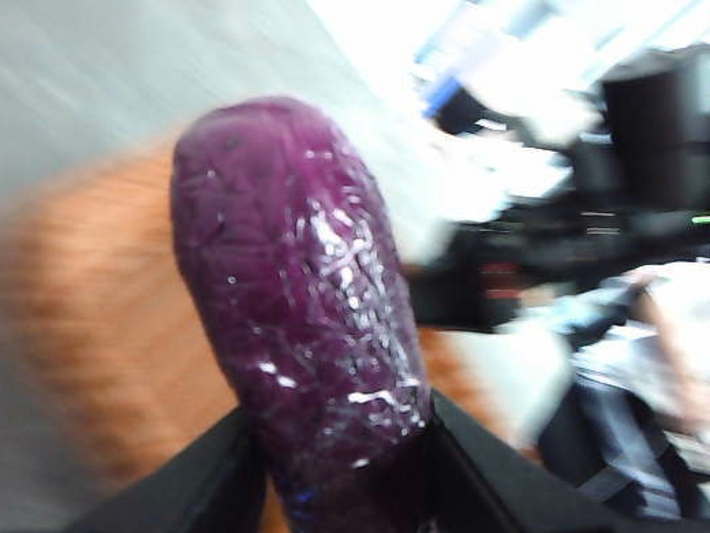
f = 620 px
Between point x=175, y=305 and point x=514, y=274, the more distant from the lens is point x=175, y=305.
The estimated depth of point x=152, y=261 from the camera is 46.7 cm.
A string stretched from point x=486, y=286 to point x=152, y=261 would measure 26.0 cm.
